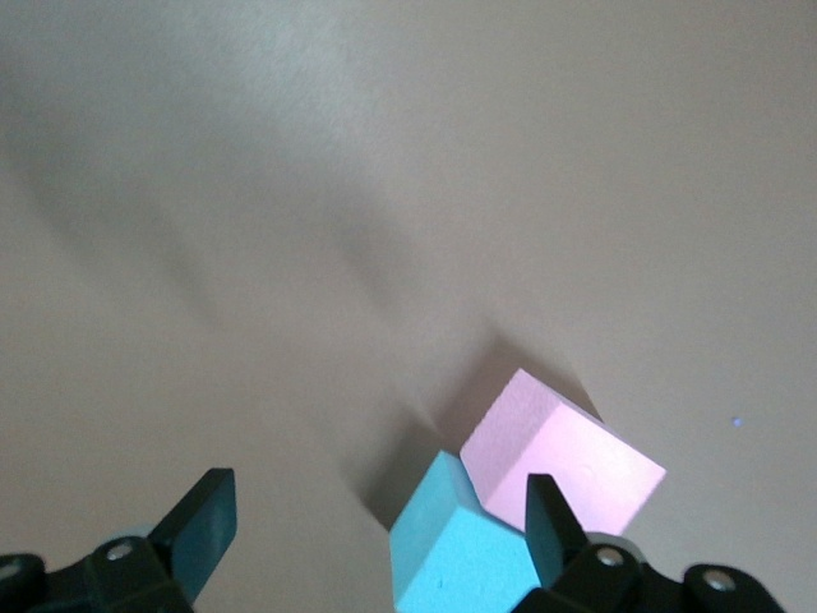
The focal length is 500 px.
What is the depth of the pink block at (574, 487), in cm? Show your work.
Actual size ~ 8.6 cm
Endpoints: (480, 422), (628, 525)
Size in pixels = sqrt((628 - 480)**2 + (525 - 422)**2) = 180 px
Distance = focal length * actual size / size in pixels = 500 * 8.6 / 180 = 23.9 cm
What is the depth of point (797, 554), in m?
0.306
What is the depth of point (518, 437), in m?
0.232
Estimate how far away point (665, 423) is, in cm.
28.9
